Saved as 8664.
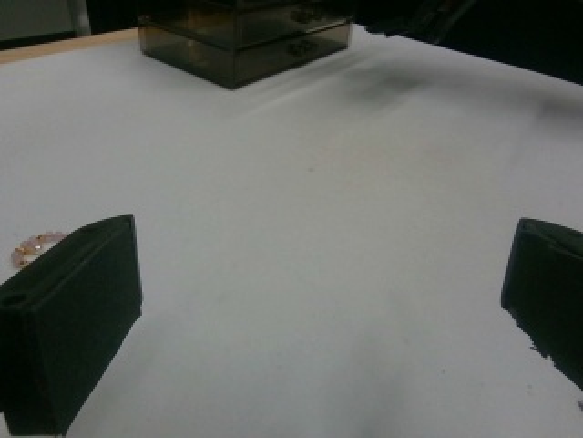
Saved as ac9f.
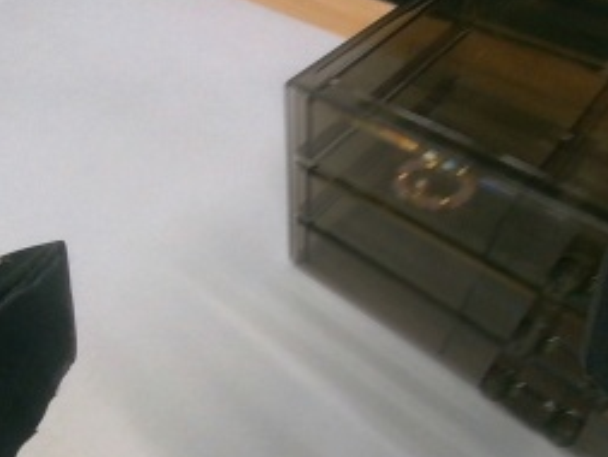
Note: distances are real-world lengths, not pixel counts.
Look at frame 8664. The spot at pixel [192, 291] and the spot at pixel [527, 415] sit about 151 millimeters from each other.
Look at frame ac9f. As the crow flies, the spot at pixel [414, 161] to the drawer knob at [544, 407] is 104 millimeters.
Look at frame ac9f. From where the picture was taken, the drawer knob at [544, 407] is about 193 millimeters away.
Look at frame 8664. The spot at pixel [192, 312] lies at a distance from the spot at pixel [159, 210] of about 77 millimeters.
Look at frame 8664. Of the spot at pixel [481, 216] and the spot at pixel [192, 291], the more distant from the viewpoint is the spot at pixel [481, 216].
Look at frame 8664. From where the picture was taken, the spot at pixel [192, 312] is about 177 millimeters away.
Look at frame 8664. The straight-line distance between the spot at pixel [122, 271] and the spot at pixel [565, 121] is 472 millimeters.
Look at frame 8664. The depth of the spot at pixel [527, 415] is 159 millimeters.
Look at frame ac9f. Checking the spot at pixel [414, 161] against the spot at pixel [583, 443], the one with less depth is the spot at pixel [414, 161].
